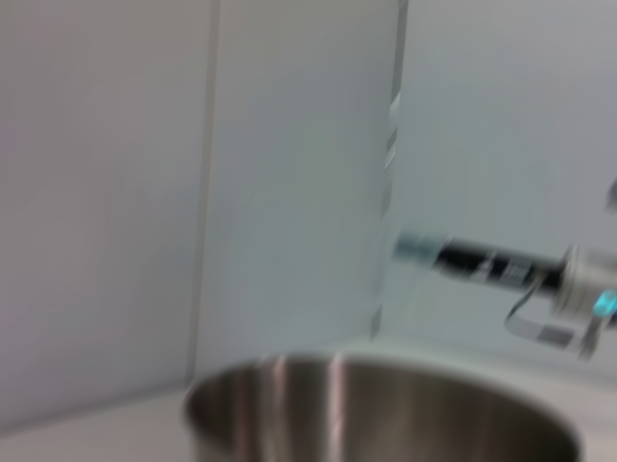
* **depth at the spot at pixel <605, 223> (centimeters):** 78
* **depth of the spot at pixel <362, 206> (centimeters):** 90
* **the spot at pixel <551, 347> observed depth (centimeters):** 82
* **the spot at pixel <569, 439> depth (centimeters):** 32
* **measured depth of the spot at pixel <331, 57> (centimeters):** 80
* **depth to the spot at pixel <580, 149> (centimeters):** 79
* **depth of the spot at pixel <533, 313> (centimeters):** 83
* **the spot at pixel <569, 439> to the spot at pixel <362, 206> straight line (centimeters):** 61
